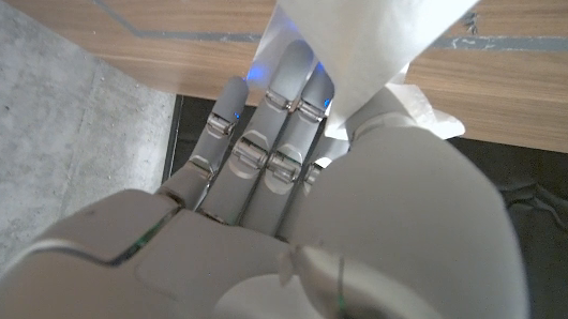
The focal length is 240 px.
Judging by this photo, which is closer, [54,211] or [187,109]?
[54,211]

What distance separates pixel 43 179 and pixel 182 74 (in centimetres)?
34.3

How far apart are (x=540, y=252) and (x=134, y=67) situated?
0.80 metres

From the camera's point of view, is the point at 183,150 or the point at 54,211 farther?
the point at 183,150

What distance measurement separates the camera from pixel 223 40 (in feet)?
1.05

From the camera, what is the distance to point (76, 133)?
48.7cm

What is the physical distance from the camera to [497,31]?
0.706ft

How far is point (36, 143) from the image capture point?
42.7cm

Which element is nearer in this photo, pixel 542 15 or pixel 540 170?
pixel 542 15

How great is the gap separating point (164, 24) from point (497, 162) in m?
0.56

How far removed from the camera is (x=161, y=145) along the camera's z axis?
2.322ft

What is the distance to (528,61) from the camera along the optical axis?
24.0 centimetres

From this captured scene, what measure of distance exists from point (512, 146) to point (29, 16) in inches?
33.15

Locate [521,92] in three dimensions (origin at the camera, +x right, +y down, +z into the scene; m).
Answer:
(0.262, -0.068, 0.289)

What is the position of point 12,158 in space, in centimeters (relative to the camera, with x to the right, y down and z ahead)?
(-49.3, -0.1, 39.6)

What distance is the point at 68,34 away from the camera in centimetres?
42.2

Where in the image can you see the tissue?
[380, 24]

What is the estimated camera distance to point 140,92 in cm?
61.4
